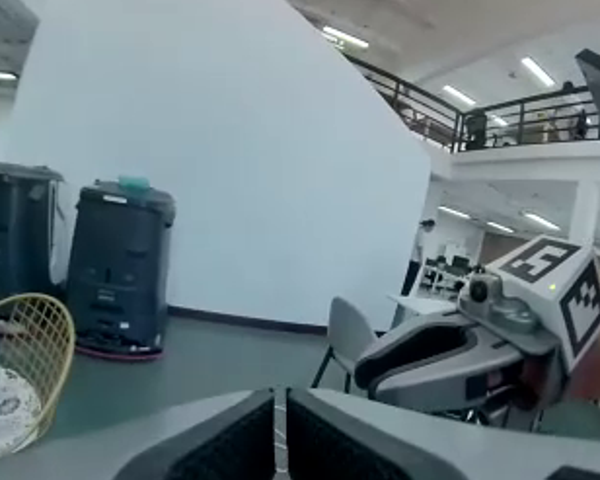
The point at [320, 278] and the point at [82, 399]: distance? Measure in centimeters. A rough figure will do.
about 217 centimeters
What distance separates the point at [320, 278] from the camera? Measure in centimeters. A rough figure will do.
about 284 centimeters
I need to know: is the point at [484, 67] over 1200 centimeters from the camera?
no
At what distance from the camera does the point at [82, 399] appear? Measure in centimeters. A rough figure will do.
about 117 centimeters
